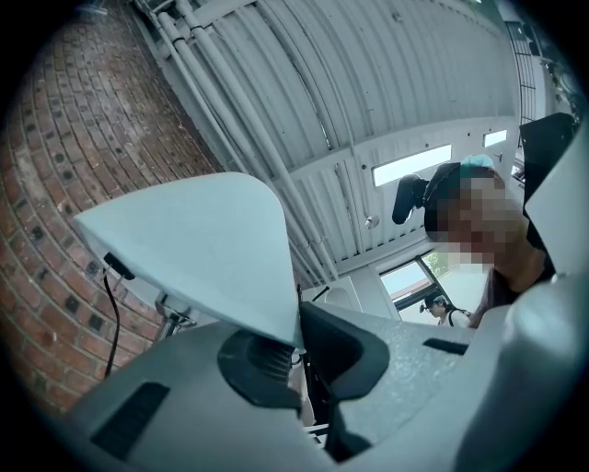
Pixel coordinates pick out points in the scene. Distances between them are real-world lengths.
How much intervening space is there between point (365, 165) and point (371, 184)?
278 mm

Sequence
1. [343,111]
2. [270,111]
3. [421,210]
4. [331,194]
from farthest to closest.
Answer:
[421,210] → [331,194] → [270,111] → [343,111]

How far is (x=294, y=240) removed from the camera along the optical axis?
63.03 inches

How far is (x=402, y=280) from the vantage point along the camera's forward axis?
2.126 m

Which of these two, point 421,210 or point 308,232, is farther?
point 421,210

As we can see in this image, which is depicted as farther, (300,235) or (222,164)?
(300,235)

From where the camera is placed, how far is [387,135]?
42.43 inches

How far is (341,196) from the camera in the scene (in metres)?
1.712

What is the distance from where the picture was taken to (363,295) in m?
2.008

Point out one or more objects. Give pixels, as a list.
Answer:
- person [515, 268]

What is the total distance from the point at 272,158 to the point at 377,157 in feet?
4.097

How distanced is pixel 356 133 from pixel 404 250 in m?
2.117

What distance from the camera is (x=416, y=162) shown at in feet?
3.471

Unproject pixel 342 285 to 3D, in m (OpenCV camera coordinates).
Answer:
(0.367, 0.402, 1.020)

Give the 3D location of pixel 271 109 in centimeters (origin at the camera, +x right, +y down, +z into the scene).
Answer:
(-22.8, -119.0, 105.4)

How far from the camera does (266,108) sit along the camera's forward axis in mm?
1043

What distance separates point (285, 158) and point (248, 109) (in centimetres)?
66.1

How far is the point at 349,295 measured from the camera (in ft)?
3.078
